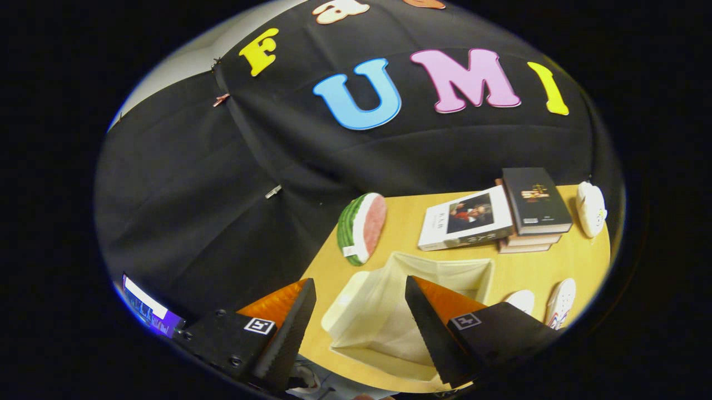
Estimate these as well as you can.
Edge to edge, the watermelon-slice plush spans 15 cm.
